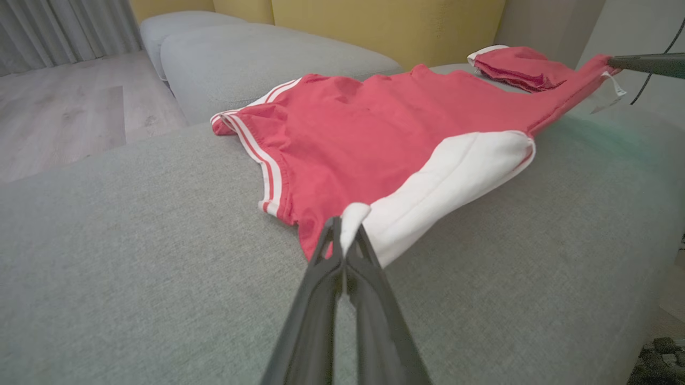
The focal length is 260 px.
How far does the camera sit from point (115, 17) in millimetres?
2407

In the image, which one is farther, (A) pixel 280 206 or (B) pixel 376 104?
(B) pixel 376 104

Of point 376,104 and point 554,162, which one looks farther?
point 376,104

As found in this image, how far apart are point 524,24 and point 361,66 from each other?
20.89 inches

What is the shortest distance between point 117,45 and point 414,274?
3.698 m

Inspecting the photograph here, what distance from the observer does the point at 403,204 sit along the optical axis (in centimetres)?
12.3

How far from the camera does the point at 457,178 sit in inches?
5.32

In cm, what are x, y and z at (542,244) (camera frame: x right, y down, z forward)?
(15.4, 3.1, 19.7)

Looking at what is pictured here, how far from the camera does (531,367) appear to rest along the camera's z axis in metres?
0.140

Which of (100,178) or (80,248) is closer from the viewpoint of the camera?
(80,248)

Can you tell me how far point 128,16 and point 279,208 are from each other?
3598 mm

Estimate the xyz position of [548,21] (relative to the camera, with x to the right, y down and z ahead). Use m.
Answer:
(0.585, -0.519, 0.705)

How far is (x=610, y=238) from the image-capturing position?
0.208m

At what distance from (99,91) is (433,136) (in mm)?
2281

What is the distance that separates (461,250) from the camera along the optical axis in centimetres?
18.6

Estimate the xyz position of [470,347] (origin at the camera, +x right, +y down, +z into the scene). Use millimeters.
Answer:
(71, 81, 143)

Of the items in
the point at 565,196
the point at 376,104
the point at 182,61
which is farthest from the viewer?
the point at 182,61

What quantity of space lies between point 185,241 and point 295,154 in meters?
0.122

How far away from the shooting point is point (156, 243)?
183mm

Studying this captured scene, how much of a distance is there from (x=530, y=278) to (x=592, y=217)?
10.8 centimetres

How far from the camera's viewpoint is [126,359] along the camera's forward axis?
129 millimetres

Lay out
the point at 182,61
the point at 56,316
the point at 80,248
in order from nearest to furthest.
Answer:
1. the point at 56,316
2. the point at 80,248
3. the point at 182,61

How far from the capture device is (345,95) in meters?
0.357
